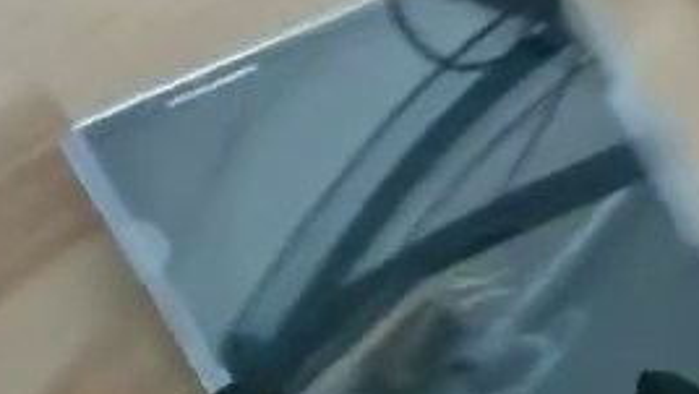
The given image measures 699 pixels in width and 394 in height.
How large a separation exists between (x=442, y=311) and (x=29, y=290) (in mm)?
91

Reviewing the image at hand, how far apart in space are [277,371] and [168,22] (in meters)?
0.081

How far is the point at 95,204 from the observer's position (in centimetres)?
17.9

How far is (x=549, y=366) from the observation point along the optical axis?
0.205m

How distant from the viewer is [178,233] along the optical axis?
18.2 cm

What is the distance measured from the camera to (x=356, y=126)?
7.96 inches

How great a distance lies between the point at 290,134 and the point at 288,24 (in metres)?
0.027

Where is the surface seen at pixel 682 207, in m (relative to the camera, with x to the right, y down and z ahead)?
(0.092, 0.003, 0.230)

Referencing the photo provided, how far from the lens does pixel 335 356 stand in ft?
0.616

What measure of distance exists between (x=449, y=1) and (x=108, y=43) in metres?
0.085

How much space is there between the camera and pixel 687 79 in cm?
24.1

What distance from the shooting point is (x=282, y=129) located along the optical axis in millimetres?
196

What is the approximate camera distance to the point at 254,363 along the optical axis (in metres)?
0.181

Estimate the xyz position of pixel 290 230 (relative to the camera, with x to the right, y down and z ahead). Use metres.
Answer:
(-0.013, 0.008, 0.191)

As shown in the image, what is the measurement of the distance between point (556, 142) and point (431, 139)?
0.119 feet

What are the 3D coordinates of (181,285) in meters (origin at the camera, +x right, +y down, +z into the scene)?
(-0.035, 0.019, 0.180)

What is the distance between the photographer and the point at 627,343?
0.704ft

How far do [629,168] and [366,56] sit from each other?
0.079 meters
